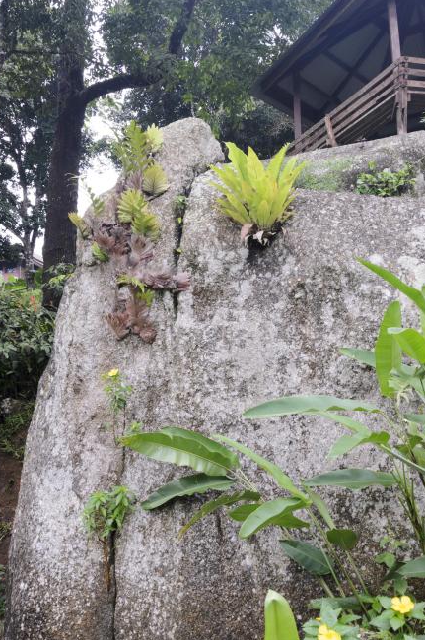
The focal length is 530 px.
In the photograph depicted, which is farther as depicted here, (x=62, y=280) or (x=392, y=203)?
(x=62, y=280)

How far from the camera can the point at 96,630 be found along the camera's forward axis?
259 centimetres

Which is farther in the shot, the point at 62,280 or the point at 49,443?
the point at 62,280

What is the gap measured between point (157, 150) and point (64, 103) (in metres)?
5.65

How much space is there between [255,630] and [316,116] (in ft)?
41.5

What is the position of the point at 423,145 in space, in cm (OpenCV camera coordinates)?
(249, -207, 638)

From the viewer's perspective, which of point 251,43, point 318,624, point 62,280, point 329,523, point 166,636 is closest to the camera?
point 318,624

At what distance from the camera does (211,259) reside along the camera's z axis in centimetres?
336

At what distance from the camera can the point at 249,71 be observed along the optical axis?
30.9ft

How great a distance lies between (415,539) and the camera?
8.17ft

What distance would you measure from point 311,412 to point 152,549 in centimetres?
129

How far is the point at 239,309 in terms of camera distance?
10.4 ft

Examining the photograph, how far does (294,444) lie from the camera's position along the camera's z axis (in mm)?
2756

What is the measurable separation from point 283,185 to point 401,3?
30.5ft

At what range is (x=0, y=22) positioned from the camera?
248 inches

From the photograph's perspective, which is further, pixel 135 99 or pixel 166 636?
pixel 135 99

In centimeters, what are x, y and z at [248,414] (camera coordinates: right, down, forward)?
(13, 35, 197)

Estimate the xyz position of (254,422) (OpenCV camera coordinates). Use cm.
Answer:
(22, 55, 285)

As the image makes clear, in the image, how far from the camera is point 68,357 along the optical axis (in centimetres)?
338

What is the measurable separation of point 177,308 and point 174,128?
5.86 feet

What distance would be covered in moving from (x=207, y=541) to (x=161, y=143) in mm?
2891

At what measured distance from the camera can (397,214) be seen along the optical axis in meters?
3.30

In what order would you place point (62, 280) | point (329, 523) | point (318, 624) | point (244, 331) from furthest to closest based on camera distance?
point (62, 280) → point (244, 331) → point (329, 523) → point (318, 624)
